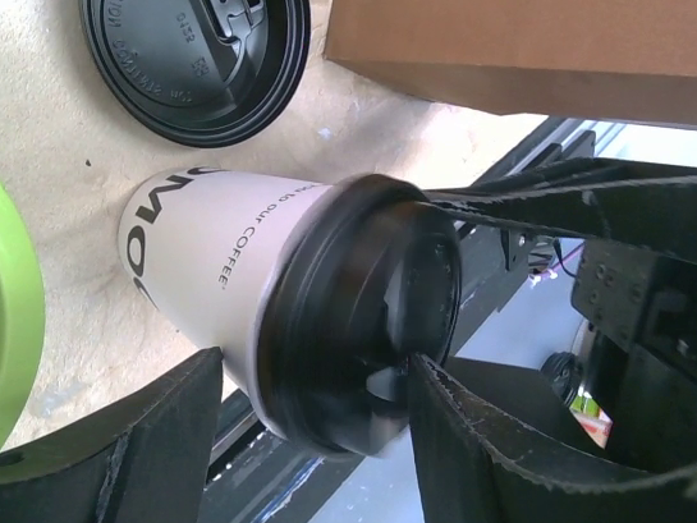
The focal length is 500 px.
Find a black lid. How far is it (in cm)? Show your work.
Location: (200, 46)
Endpoints: (93, 56), (306, 56)
Apparent span = 306 - 93 = 213 px
Real span ≈ 8.7 cm
Depth = focal length * real span / apparent span = 500 * 8.7 / 213 = 20.4 cm
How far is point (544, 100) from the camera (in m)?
0.23
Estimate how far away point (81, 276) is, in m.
0.20
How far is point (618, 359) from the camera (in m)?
0.19
